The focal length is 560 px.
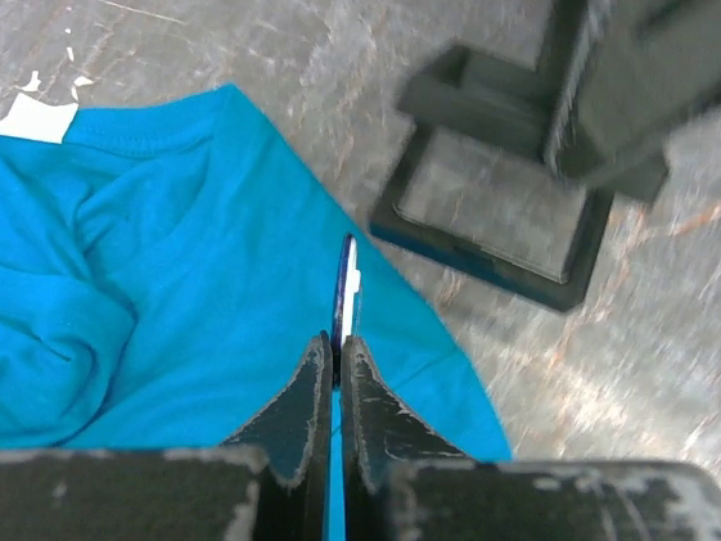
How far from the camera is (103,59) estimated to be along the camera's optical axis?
0.26 meters

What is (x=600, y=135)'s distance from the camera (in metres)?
0.12

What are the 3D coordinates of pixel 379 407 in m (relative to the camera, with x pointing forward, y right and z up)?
(0.095, 0.003, -0.024)

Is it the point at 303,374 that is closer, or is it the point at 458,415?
the point at 303,374

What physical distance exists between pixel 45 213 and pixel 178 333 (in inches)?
2.76

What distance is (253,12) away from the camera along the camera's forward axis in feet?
0.85

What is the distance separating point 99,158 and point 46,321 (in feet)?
0.24

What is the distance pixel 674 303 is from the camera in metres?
0.21

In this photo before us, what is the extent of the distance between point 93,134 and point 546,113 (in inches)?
7.26

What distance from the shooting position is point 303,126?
241mm

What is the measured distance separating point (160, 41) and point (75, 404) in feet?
0.55

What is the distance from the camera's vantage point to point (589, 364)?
207mm

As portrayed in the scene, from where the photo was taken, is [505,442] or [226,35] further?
[226,35]

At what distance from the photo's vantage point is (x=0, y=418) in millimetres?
198

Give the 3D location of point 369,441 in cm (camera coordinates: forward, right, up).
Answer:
(8.0, 0.1, -2.5)

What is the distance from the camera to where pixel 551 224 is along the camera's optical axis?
0.22 metres

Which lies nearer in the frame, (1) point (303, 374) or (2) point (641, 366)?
(1) point (303, 374)

